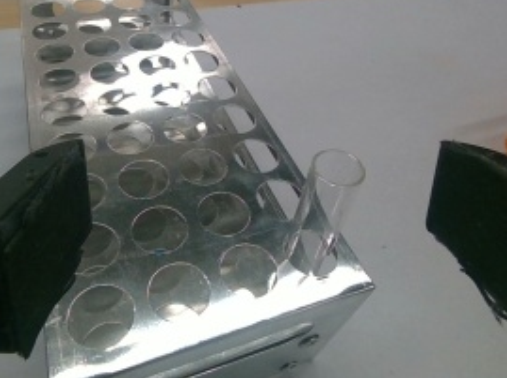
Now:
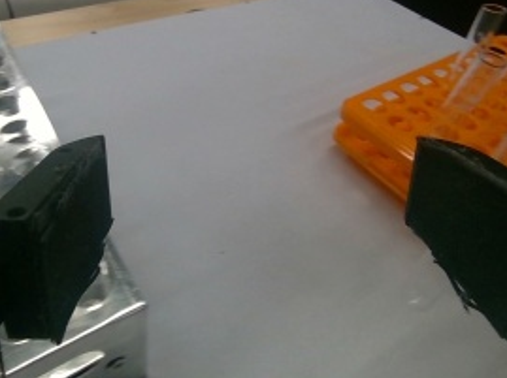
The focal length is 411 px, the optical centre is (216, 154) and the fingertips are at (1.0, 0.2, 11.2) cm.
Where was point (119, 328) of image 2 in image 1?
[344, 303]
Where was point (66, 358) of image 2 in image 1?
[288, 326]
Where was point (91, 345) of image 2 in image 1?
[315, 316]
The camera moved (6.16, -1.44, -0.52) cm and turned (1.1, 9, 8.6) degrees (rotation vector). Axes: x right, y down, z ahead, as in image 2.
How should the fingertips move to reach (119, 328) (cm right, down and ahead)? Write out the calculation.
Same point in image 1: (344, 303)
Lens distortion: small
With the camera's turn undone = (344, 303) rotated by (-1.1, -9, -8.6) degrees = (297, 290)
Parallax in x = 297 - 119 = 178 px
Pixels from centre = 297 - 216 = 81 px
Depth = (focal length * move right - pixels from centre * move ahead) / parallax = (411 * 6.16 - 81 * (-0.52)) / 178 = (2531.76 - (-42.12)) / 178 = 2573.88 / 178 = 14.5 cm
Right of the camera = (x - centre x) * depth / focal length = (119 - 216) * 14.5 / 411 = -3.4 cm
Down from the camera = (y - centre y) * depth / focal length = (328 - 154) * 14.5 / 411 = 6.1 cm
From the fingertips = (right, down, depth) - fingertips = (-3.4, 6.1, 14.5) - (1.0, 0.2, 11.2) = (-4.4, 5.9, 3.3) cm
Between the fingers? no
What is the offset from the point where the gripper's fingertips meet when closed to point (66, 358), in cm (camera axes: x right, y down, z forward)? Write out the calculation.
Same point in image 1: (288, 326)
Lens distortion: small
With the camera's turn undone = (288, 326) rotated by (-1.1, -9, -8.6) degrees = (248, 324)
Parallax in x = 248 - 66 = 182 px
Pixels from centre = 248 - 216 = 32 px
Depth = (focal length * move right - pixels from centre * move ahead) / parallax = (411 * 6.16 - 32 * (-0.52)) / 182 = (2531.76 - (-16.64)) / 182 = 2548.4 / 182 = 14.0 cm
Right of the camera = (x - centre x) * depth / focal length = (66 - 216) * 14.0 / 411 = -5.1 cm
Down from the camera = (y - centre y) * depth / focal length = (358 - 154) * 14.0 / 411 = 6.9 cm
From the fingertips = (right, down, depth) - fingertips = (-5.1, 6.9, 14.0) - (1.0, 0.2, 11.2) = (-6.1, 6.7, 2.8) cm
Between the fingers? no
